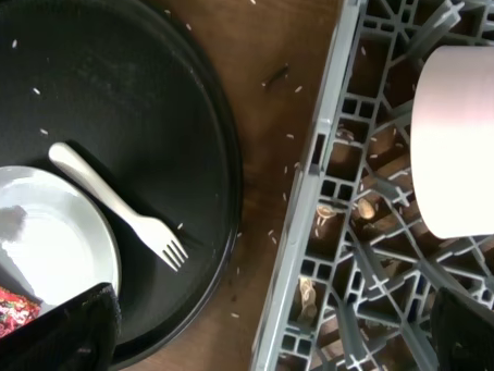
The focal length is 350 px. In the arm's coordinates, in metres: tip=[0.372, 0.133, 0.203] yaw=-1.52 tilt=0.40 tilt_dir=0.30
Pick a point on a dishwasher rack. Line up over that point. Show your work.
Dishwasher rack: pixel (308, 212)
Going straight down, the gripper lands at: (291, 227)
Gap right in the image ≈ 0.009 m
Gap up in the image ≈ 0.009 m
Image right, in the arm's axes = (cos(yaw), sin(yaw)) = (cos(-1.52), sin(-1.52)) = (0.051, -0.999)
Image up, in the arm's axes = (-sin(yaw), cos(yaw)) = (0.999, 0.051)
Move = gap right × image right + gap up × image up = 0.009 × (0.051, -0.999) + 0.009 × (0.999, 0.051) = (0.009, -0.009) m
Goal = tip + move = (0.372, 0.133) + (0.009, -0.009) = (0.381, 0.124) m
Distance to move = √(0.009² + (-0.009)²) = 0.013 m
Already lined up (within 0.02 m)? 0.013 < 0.02, so yes
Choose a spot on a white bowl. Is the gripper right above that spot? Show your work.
White bowl: pixel (485, 143)
Going straight down, the gripper lands at: (291, 227)
Gap right in the image ≈ 0.096 m
Gap up in the image ≈ 0.047 m
Image right, in the arm's axes = (cos(yaw), sin(yaw)) = (cos(-1.52), sin(-1.52)) = (0.051, -0.999)
Image up, in the arm's axes = (-sin(yaw), cos(yaw)) = (0.999, 0.051)
Move = gap right × image right + gap up × image up = 0.096 × (0.051, -0.999) + 0.047 × (0.999, 0.051) = (0.052, -0.094) m
Goal = tip + move = (0.372, 0.133) + (0.052, -0.094) = (0.424, 0.039) m
Distance to move = √(0.052² + (-0.094)²) = 0.107 m
Lined up (within 0.02 m)? 0.107 ≥ 0.02, so no
